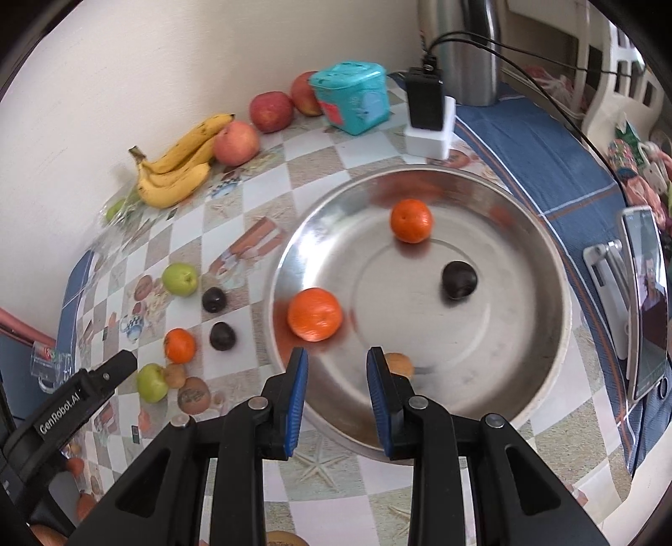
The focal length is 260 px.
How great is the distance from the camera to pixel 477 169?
0.741 feet

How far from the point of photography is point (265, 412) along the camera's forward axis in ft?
0.24

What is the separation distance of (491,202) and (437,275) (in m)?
0.08

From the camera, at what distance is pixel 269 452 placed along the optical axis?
6.6 centimetres

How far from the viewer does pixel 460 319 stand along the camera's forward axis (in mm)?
179

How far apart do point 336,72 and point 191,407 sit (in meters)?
0.41

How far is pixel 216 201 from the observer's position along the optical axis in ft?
1.05

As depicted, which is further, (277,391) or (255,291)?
(255,291)

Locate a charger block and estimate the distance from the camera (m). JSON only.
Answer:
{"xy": [429, 122], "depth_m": 0.216}

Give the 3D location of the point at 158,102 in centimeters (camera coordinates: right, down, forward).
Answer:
(-32.9, -34.8, 29.9)

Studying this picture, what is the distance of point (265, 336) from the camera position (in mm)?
183

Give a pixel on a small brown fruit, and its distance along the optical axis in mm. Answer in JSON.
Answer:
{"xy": [399, 364], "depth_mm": 160}

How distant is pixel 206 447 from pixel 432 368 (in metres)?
0.16

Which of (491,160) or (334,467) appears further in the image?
(491,160)

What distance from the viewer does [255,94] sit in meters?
0.35

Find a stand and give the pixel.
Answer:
(647, 303)

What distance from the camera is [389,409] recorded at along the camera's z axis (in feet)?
0.24

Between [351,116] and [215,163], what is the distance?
0.833 ft

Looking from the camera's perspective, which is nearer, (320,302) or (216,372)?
(320,302)

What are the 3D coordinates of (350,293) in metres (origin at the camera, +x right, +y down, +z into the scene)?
(0.013, 0.004, 0.212)
